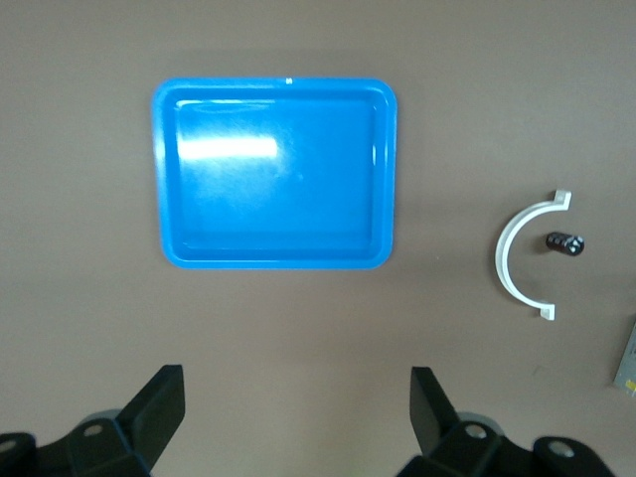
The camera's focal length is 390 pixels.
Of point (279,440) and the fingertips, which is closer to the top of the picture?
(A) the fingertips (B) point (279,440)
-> (A)
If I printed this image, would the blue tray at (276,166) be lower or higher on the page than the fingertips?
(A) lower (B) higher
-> (B)
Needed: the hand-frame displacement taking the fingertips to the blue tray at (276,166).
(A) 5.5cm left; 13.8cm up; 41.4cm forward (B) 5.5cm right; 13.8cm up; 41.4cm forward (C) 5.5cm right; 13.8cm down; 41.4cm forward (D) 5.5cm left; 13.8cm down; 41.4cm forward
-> (A)
